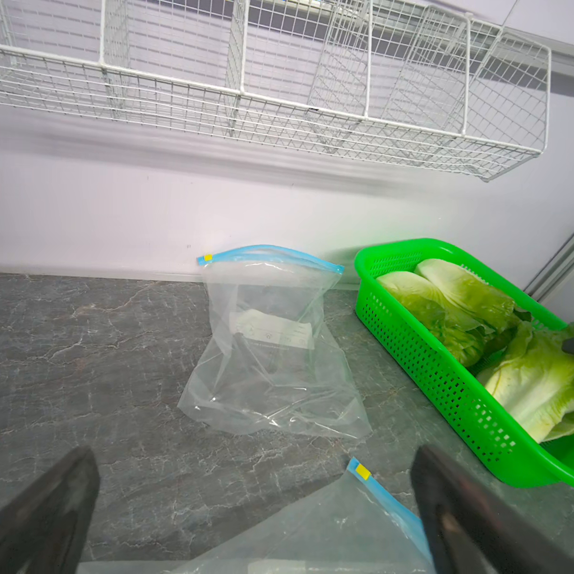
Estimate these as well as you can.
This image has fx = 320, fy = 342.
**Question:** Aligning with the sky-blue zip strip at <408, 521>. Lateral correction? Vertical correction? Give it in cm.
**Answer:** Move the gripper 16.9 centimeters right and 27.6 centimeters down.

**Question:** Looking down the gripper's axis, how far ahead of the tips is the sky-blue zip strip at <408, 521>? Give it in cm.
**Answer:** 13.5 centimeters along the approach axis.

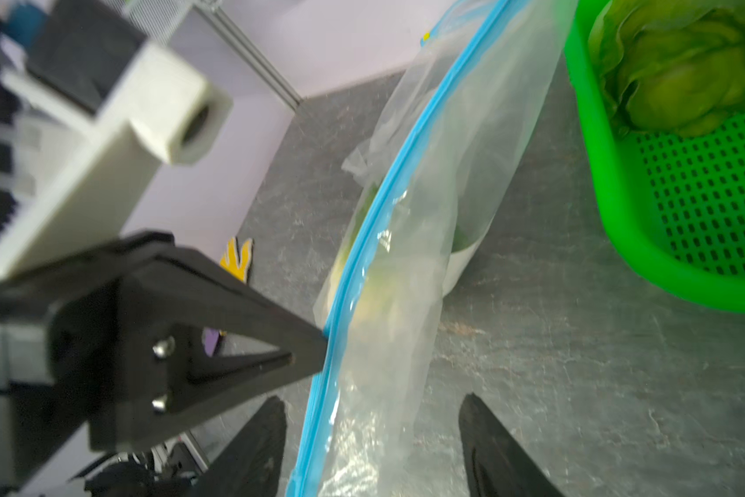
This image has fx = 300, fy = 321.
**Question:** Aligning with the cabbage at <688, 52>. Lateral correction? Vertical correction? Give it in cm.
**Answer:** Move the gripper 22.8 centimeters right and 11.0 centimeters up.

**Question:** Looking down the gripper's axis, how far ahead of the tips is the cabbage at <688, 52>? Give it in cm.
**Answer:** 18.8 centimeters along the approach axis.

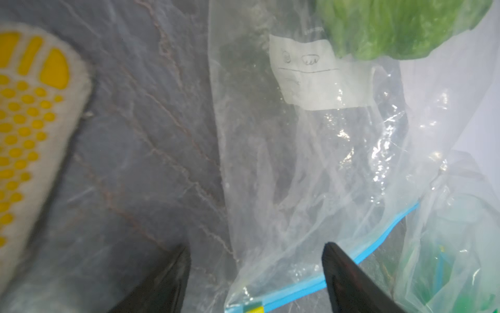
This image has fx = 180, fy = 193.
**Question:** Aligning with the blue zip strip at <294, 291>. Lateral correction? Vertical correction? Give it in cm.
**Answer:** Move the gripper 3.4 centimeters right and 7.0 centimeters down.

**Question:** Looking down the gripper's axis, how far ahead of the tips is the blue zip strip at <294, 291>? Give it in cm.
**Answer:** 1.8 centimeters along the approach axis.

